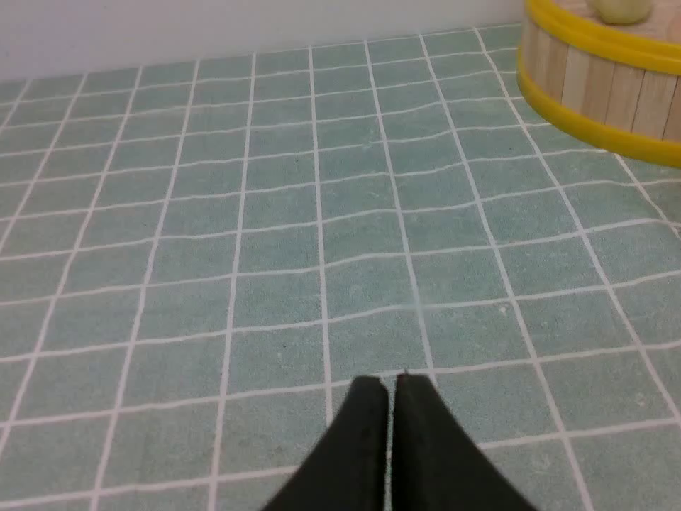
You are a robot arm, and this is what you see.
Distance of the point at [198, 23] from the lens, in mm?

543 mm

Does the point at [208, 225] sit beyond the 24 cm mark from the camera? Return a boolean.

true

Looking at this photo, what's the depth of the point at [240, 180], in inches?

16.4 in

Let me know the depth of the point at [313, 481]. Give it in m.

0.080 m

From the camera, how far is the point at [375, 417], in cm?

9.7 cm

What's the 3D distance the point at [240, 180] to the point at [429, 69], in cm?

18.8 cm

